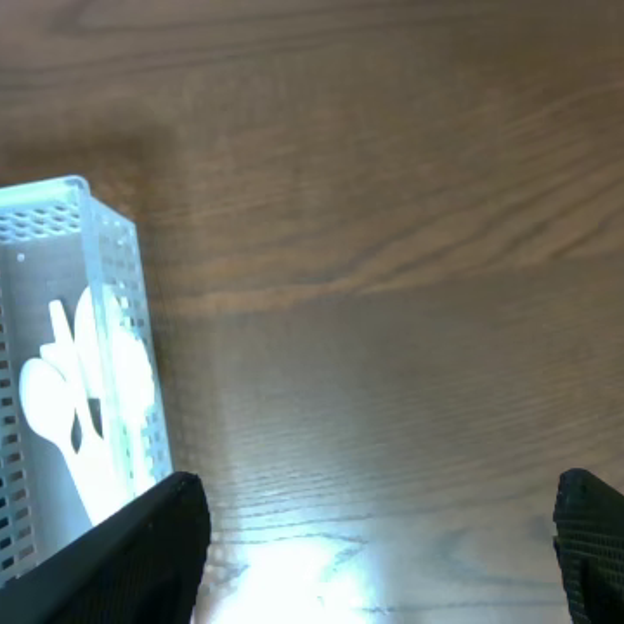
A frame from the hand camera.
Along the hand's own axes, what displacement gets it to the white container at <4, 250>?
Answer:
left by 27.5 centimetres; down by 6.1 centimetres; forward by 32.2 centimetres
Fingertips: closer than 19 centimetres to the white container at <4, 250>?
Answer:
no
